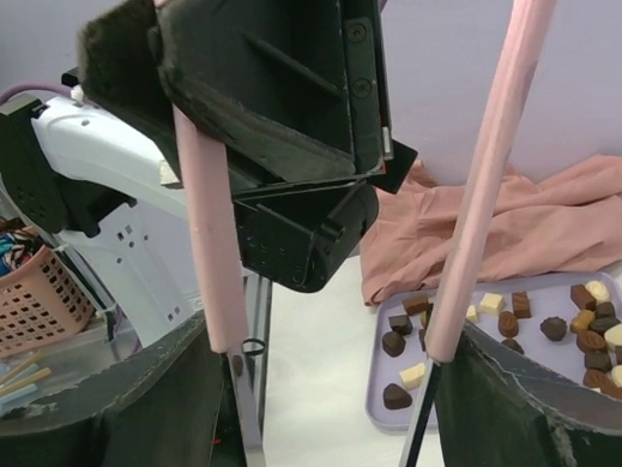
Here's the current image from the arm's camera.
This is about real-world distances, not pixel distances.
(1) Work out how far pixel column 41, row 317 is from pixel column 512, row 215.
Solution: 80.1 centimeters
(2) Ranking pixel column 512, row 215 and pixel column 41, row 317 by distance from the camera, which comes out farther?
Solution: pixel column 41, row 317
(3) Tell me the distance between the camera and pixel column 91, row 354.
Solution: 89.9 centimeters
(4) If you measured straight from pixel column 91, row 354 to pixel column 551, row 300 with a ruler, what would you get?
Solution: 74.2 centimeters
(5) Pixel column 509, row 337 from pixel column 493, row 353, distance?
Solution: 57.2 centimeters
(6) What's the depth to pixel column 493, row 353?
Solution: 10.0 centimeters
